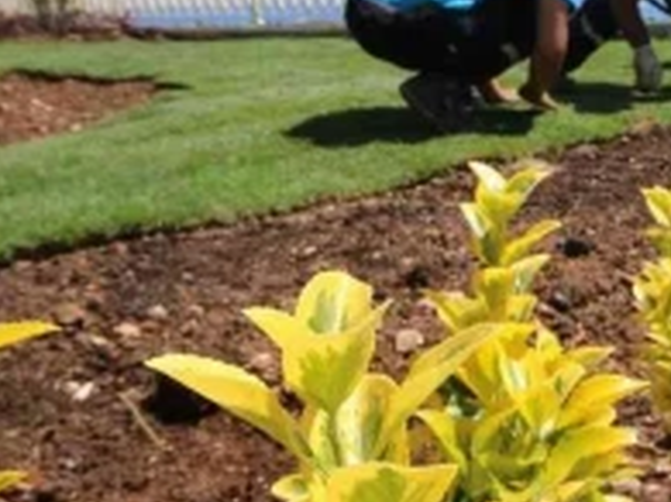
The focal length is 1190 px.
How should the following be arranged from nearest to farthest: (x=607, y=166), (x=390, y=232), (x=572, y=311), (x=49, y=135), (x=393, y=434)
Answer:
1. (x=393, y=434)
2. (x=572, y=311)
3. (x=390, y=232)
4. (x=607, y=166)
5. (x=49, y=135)

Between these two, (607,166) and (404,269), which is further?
(607,166)

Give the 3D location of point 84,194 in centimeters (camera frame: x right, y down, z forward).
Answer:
(-100, -25, 512)

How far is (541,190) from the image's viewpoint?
463cm

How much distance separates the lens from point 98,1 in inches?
922

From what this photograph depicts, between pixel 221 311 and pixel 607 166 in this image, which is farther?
pixel 607 166

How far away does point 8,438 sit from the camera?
2915 mm

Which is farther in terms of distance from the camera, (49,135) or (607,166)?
(49,135)

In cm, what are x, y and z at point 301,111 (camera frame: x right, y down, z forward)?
(-19, -82, 706)

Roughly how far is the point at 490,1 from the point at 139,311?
321cm

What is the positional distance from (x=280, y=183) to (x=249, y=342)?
5.77 feet

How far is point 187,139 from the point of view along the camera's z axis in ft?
21.7

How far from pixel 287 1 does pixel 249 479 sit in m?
19.2

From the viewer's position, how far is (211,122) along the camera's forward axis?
7.27 metres

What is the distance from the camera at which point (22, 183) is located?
226 inches

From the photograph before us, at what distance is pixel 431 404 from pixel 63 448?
61.6 inches

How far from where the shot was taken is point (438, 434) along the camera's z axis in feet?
3.39

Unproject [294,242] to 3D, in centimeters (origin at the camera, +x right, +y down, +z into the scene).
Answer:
(-13, -4, 409)

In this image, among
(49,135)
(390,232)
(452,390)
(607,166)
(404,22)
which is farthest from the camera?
(49,135)

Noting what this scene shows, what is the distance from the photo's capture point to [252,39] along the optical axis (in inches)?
590

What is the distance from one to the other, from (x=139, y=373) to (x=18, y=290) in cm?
88

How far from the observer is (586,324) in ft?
10.4

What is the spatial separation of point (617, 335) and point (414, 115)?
3677 millimetres
